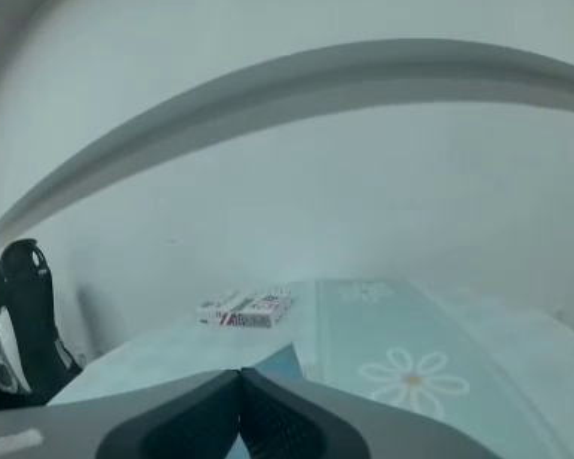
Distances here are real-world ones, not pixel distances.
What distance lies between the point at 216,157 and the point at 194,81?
295mm

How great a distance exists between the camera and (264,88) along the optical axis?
818 millimetres

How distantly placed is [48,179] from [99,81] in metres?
0.652

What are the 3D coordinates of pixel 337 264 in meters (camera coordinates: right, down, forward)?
(0.186, 0.124, 0.817)

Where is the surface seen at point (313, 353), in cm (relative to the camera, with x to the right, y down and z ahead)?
(5.5, 22.3, 37.3)

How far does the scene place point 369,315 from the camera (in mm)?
491

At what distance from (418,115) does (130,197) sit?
125.9cm

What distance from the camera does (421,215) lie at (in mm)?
776

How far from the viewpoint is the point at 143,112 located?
0.720m

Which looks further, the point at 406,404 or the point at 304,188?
the point at 304,188

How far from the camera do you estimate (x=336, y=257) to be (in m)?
0.818

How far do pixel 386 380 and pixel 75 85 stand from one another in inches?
61.97

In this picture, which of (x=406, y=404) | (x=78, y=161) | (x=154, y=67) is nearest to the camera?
(x=406, y=404)

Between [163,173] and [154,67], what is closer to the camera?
[154,67]

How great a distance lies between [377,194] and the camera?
2.607 ft

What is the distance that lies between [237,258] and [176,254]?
29.0cm

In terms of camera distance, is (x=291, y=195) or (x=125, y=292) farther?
(x=125, y=292)

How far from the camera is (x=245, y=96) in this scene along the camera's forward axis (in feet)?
2.737

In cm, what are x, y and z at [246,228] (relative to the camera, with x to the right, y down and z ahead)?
(-15.3, -0.5, 85.8)

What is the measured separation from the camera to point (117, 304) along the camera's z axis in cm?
96.0

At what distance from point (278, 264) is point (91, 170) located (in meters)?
1.130

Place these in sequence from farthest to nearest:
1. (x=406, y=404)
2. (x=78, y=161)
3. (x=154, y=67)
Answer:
(x=78, y=161), (x=154, y=67), (x=406, y=404)

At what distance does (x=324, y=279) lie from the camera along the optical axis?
820 mm
